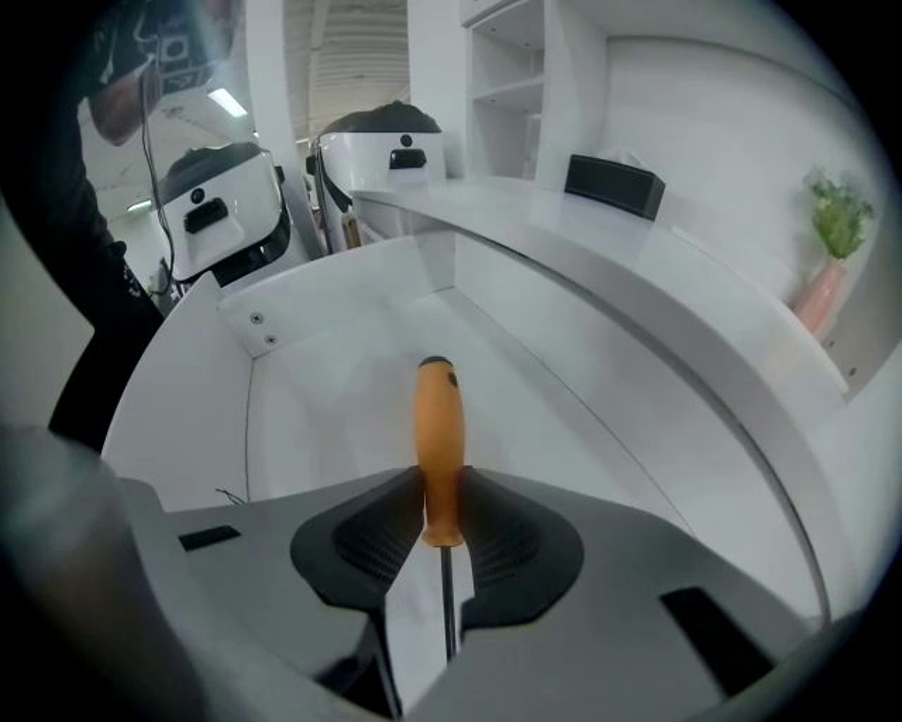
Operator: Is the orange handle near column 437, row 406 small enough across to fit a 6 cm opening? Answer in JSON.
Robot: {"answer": true}
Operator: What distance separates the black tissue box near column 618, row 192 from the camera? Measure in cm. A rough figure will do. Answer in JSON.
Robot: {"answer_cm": 31}
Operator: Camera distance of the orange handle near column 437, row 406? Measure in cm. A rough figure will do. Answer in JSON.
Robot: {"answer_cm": 11}
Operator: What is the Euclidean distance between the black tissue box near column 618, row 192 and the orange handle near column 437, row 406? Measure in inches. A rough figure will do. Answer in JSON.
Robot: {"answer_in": 22}
